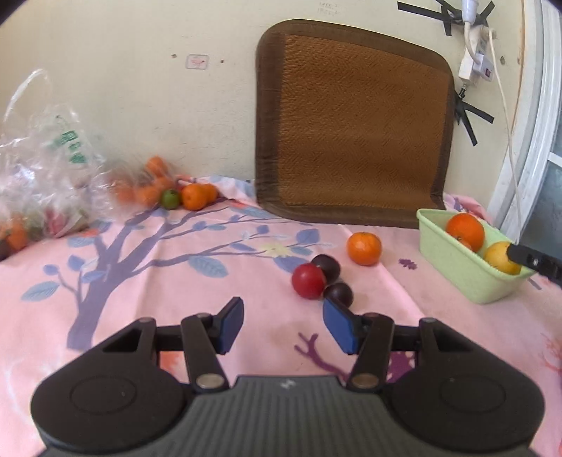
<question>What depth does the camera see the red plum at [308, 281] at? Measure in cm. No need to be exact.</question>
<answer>21</answer>
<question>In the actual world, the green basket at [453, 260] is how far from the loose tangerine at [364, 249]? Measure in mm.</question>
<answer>116</answer>
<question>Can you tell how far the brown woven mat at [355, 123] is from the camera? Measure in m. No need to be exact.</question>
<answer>0.39</answer>
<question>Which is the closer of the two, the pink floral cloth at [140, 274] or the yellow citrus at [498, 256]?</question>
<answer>pink floral cloth</answer>
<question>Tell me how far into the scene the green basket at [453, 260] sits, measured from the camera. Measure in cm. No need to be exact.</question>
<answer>27</answer>
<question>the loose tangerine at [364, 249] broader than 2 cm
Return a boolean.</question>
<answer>True</answer>
